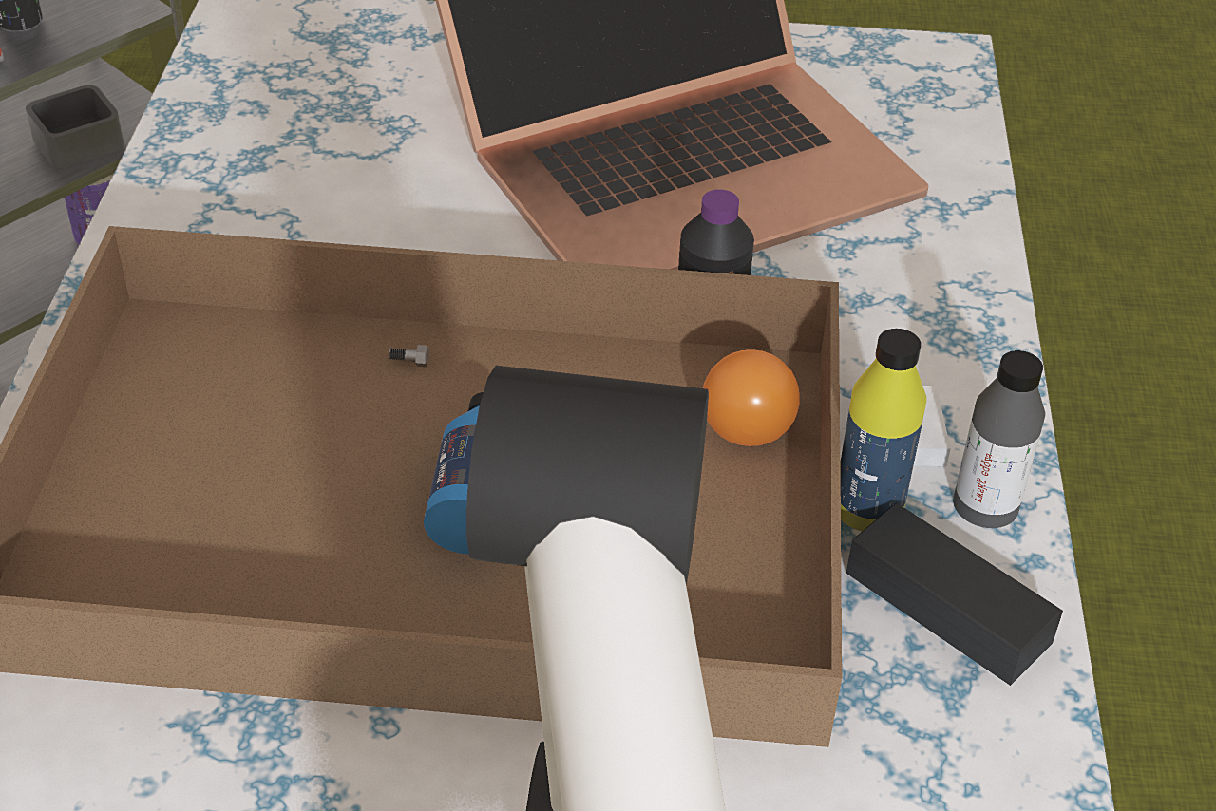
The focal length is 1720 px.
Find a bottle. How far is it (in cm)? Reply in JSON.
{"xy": [1001, 443], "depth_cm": 123.4}
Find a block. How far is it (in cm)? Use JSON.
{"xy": [954, 593], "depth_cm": 119.6}
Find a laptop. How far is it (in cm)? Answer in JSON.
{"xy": [658, 123], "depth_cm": 165.0}
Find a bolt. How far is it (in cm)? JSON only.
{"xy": [411, 354], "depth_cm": 139.9}
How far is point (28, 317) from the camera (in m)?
2.206
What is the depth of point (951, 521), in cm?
129.8
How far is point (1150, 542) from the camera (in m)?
2.215
